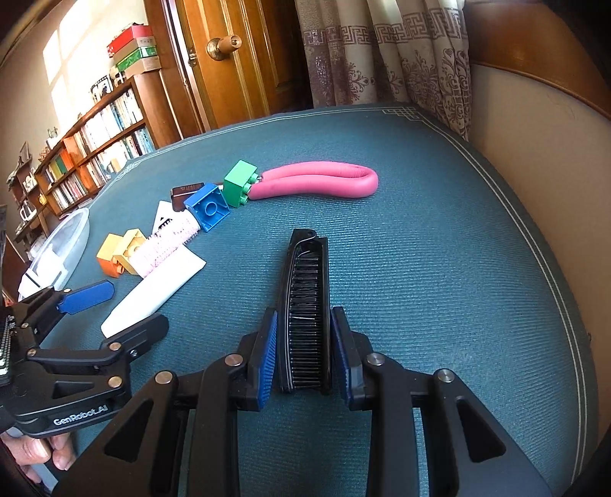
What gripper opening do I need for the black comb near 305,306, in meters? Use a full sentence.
The black comb near 305,306 is approximately 0.027 m in width.
